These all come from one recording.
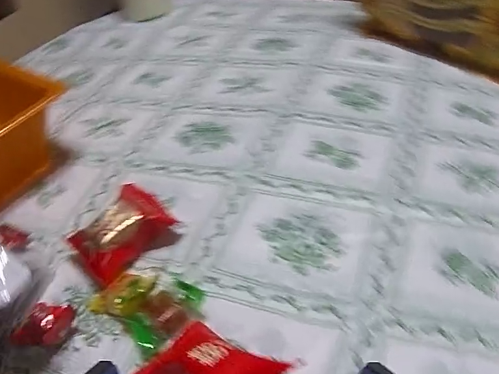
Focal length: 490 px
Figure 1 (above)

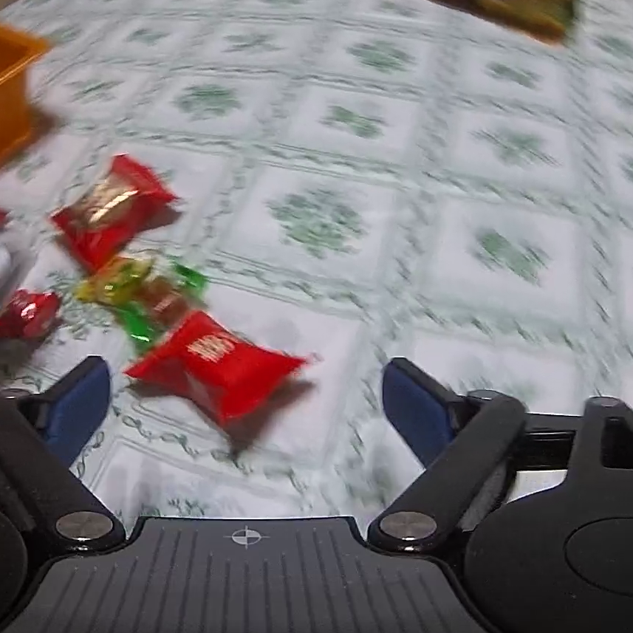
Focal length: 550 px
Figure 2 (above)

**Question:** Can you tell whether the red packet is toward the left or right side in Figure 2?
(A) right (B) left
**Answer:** B

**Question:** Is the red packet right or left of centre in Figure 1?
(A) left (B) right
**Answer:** A

